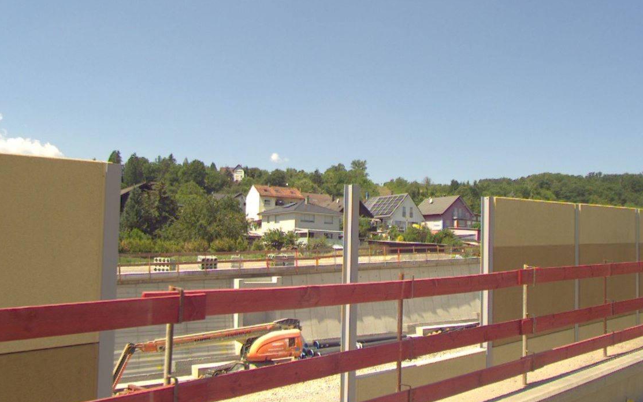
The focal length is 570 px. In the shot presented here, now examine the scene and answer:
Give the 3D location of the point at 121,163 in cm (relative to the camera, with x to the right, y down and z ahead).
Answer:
(-292, -52, 827)

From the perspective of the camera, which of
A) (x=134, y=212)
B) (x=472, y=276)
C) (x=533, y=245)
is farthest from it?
(x=134, y=212)

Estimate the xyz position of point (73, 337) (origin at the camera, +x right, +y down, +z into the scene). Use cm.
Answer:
(-1232, 651, 2768)

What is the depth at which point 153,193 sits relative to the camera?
78.2m

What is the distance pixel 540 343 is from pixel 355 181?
834 cm

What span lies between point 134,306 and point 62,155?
24177 millimetres

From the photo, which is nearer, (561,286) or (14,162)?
(14,162)

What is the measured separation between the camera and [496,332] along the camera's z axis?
14.7m

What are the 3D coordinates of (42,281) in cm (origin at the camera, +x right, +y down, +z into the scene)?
(-371, 103, 742)

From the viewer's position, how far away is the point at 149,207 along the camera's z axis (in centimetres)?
7890

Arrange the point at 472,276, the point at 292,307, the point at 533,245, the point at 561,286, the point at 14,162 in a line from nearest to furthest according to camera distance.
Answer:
the point at 472,276, the point at 14,162, the point at 533,245, the point at 561,286, the point at 292,307

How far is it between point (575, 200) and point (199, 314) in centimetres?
2178

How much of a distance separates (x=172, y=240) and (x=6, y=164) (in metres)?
63.4

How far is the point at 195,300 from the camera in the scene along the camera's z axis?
3278cm

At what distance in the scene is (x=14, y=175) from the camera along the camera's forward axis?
23.9 feet

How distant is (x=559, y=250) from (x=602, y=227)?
3179 millimetres

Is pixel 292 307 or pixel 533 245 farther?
pixel 292 307

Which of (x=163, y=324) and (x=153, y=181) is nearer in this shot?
(x=163, y=324)

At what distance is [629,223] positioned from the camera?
20858 millimetres

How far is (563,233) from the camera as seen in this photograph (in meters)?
17.4

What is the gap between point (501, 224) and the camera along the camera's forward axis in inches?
594

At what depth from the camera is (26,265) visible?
729 cm

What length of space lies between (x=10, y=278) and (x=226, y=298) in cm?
2749
